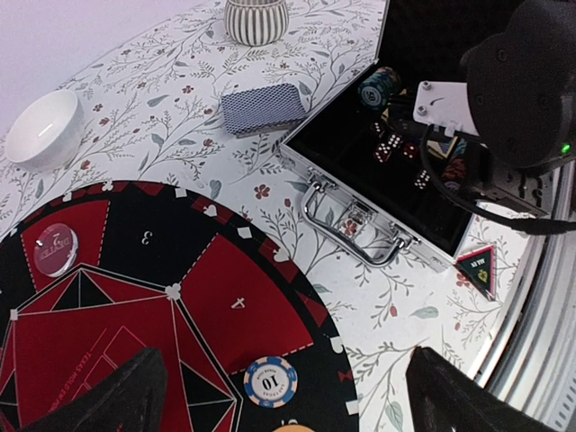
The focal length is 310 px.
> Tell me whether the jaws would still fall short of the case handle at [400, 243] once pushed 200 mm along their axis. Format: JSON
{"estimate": false}
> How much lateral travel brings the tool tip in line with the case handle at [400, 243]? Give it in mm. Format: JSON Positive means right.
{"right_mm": 104}
